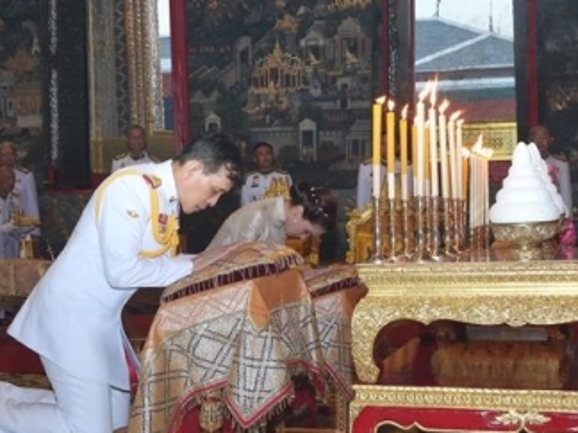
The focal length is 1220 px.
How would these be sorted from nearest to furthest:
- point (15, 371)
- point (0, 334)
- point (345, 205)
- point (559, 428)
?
point (559, 428) → point (15, 371) → point (0, 334) → point (345, 205)

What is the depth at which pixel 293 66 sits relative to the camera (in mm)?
15190

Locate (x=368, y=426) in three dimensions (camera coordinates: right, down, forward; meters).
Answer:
(0.28, 0.74, 4.28)

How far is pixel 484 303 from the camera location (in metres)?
4.14

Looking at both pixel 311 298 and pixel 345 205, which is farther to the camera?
pixel 345 205

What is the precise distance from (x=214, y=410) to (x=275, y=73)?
10.8 metres

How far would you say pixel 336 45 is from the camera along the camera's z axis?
1495 centimetres

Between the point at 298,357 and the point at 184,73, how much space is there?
433 inches

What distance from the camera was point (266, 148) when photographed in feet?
46.9

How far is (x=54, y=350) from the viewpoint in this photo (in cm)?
487

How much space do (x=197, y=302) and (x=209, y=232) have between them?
36.3 ft

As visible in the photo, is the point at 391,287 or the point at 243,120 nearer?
the point at 391,287

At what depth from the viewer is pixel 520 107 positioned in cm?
1428

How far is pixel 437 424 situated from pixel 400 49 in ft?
36.5

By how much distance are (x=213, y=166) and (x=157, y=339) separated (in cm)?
75

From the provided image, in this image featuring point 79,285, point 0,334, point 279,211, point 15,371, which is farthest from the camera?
point 0,334

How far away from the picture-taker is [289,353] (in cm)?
480

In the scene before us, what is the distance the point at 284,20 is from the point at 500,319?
37.7 feet

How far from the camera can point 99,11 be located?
55.2 ft

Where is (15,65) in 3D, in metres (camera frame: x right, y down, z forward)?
(-3.64, -2.02, 16.15)

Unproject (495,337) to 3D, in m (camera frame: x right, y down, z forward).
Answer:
(1.00, 0.59, 6.01)

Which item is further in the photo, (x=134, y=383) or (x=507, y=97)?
(x=507, y=97)

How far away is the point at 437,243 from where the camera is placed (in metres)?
4.65
